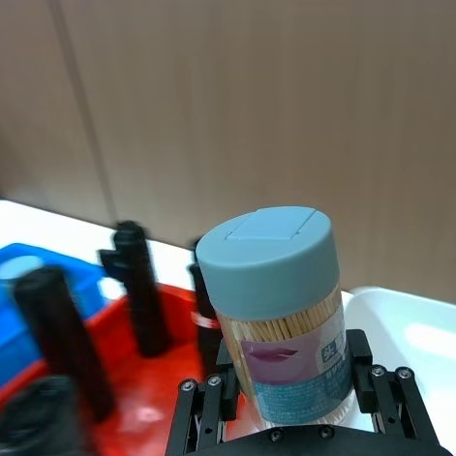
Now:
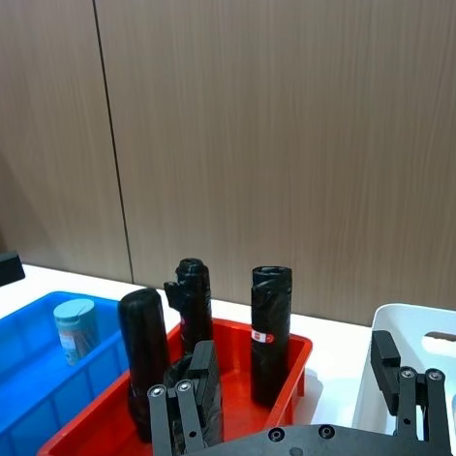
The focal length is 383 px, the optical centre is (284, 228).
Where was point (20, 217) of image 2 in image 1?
[1, 153]
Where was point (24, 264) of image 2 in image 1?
[13, 202]
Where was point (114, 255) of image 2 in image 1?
[94, 198]
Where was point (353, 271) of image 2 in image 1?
[344, 232]
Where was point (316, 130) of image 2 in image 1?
[296, 53]
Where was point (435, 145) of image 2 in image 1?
[452, 75]
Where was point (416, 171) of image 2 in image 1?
[424, 111]
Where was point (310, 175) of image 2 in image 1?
[291, 114]
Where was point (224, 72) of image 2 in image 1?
out of view
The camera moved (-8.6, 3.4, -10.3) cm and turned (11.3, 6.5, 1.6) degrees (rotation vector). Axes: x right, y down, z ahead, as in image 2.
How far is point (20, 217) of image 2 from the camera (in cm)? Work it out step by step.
In image 1: (1, 153)
Lens distortion: small
Corrected for the turn = (1, 153) rotated by (-11.3, -6.5, -1.6) degrees = (-68, 235)
Parallax in x = -68 - 20 = -88 px
Pixels from centre = -68 - 284 = -352 px
Depth = (focal length * move right - pixels from centre * move ahead) / parallax = (383 * (-8.6) - (-352) * (-10.3)) / (-88) = (-3293.8 - 3625.6) / (-88) = -6919.4 / (-88) = 78.6 cm
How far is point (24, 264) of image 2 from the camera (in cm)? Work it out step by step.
In image 1: (13, 202)
Lens distortion: small
Corrected for the turn = (13, 202) rotated by (-11.3, -6.5, -1.6) degrees = (-61, 288)
Parallax in x = -61 - 24 = -85 px
Pixels from centre = -61 - 284 = -345 px
Depth = (focal length * move right - pixels from centre * move ahead) / parallax = (383 * (-8.6) - (-345) * (-10.3)) / (-85) = (-3293.8 - 3553.5) / (-85) = -6847.3 / (-85) = 80.6 cm
